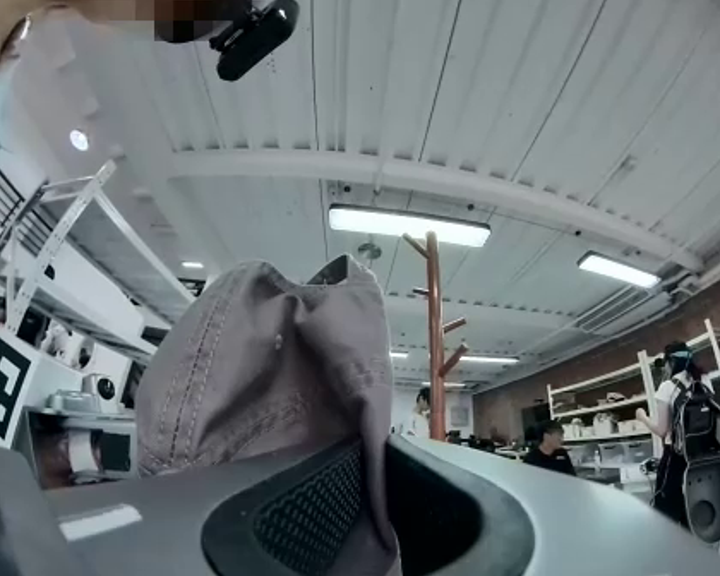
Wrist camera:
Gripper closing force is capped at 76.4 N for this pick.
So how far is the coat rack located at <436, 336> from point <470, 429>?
About 633 cm
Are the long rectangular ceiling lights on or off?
on
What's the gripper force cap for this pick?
76.4 N
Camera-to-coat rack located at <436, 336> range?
About 61 cm
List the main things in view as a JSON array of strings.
["cap", "wooden coat stand", "ceiling lights", "shelves", "people", "backpack", "metal frame"]
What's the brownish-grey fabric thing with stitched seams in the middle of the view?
a cap
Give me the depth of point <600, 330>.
About 331 cm
